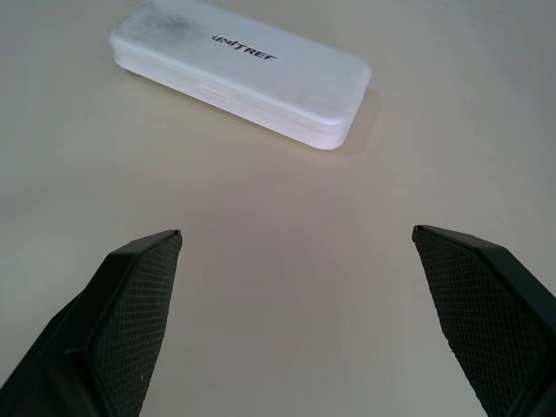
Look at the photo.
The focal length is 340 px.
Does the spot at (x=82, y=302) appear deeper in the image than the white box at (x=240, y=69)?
No
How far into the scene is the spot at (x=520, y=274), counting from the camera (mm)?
65
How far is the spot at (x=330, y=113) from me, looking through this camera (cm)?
21.2
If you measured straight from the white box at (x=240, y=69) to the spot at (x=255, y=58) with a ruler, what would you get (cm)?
1.6
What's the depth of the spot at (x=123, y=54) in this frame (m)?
0.231
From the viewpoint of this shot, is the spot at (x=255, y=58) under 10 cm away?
No
